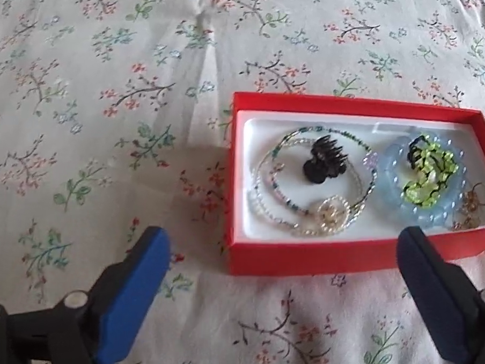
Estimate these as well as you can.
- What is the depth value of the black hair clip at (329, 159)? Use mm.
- 177 mm
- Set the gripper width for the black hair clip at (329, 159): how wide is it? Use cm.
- 2.5 cm
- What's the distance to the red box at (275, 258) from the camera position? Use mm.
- 151 mm
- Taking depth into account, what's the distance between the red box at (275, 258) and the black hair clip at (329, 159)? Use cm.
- 6.0 cm
